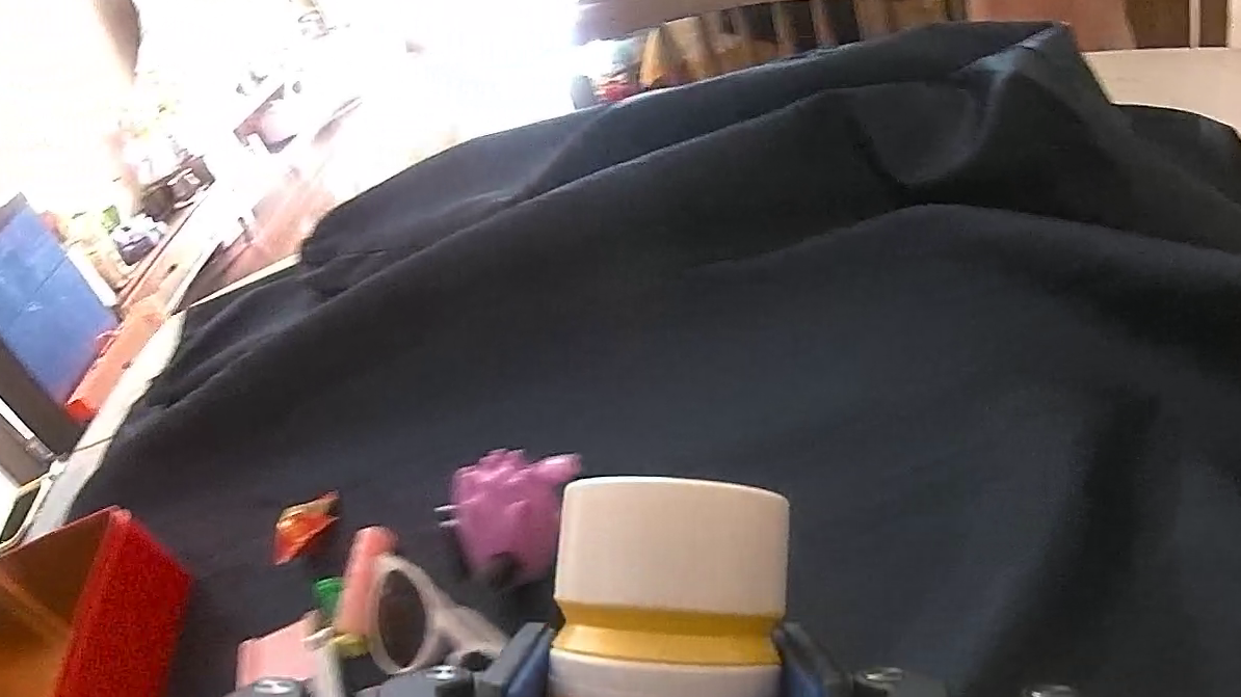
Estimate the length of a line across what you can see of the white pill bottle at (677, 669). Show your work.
Actual size ≈ 3.5 cm
Endpoints: (550, 662), (778, 675)
Size in the image = √((778 - 550)² + (675 - 662)²) = 228 px
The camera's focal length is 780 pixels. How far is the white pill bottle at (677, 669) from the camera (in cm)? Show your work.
Depth = focal length · actual size / size in the image = 780 · 3.5 / 228 = 12.0 cm
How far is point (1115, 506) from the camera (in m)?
0.237
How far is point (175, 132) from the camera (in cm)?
265.4
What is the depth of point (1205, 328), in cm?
23.4
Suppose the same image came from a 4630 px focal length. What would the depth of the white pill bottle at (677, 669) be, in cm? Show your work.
Depth = focal length · actual size / size in the image = 4630 · 3.5 / 228 = 71.1 cm
